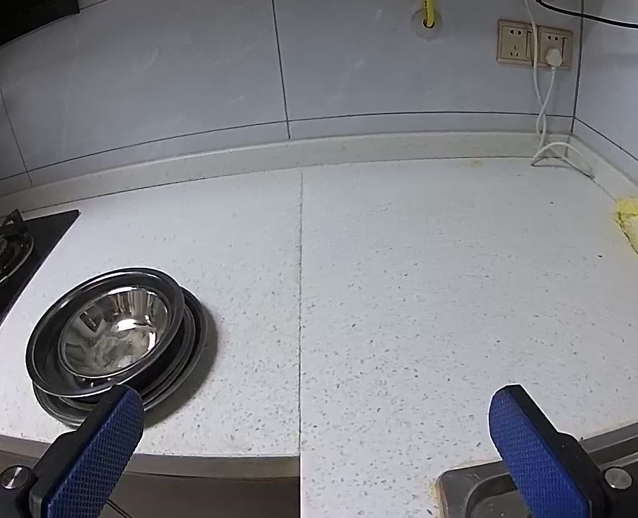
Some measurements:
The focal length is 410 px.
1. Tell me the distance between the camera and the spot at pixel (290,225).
It's about 579 mm away.
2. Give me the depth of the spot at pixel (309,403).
That's 340 mm.
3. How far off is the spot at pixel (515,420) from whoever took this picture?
The depth is 92 mm.
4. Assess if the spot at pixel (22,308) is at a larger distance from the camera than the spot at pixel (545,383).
Yes
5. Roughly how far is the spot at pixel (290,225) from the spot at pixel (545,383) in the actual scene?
It comes to 391 mm.
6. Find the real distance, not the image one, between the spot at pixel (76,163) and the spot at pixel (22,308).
370 mm or so.
